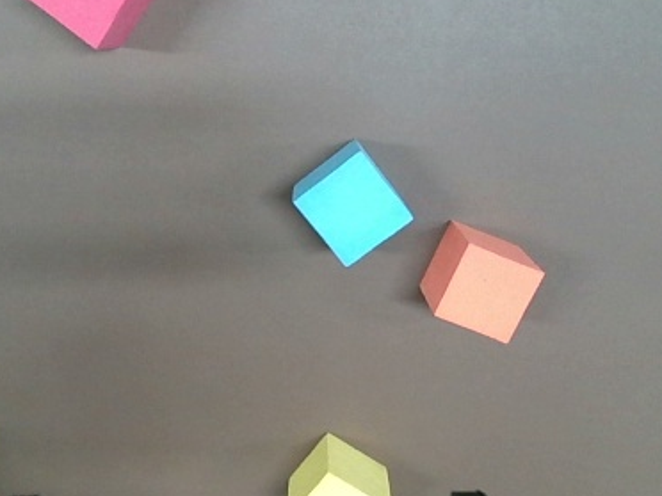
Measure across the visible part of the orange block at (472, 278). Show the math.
Real span ≈ 7.6 cm
Edges: (433, 260), (527, 305)
Span in the image = √((527 - 433)² + (305 - 260)²) = 104 px
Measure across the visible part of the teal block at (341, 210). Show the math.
Real span ≈ 5.9 cm
Edges: (316, 230), (386, 177)
Span in the image = √((386 - 316)² + (230 - 177)²) = 88 px
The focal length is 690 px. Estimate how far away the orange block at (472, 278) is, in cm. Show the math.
Distance = focal length × real span / span in the image = 690 × 7.6 / 104 = 50.4 cm
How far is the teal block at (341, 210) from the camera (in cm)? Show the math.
Distance = focal length × real span / span in the image = 690 × 5.9 / 88 = 46.3 cm
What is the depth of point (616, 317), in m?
0.550
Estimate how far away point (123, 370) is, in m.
0.577
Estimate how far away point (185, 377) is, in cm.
57.8
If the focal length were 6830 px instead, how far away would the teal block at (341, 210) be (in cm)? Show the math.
Distance = focal length × real span / span in the image = 6830 × 5.9 / 88 = 457.9 cm
